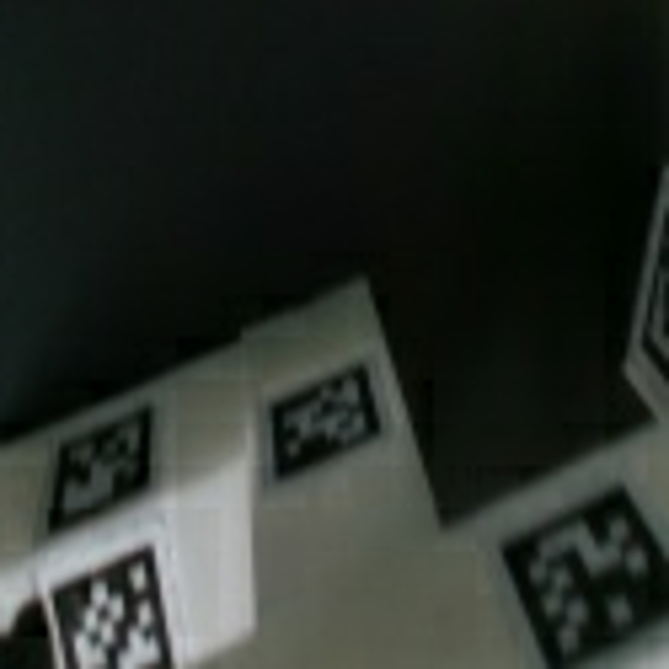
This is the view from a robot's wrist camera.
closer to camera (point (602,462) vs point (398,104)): point (602,462)
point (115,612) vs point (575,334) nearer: point (115,612)
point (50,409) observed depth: 19.3cm
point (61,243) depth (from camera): 18.7cm
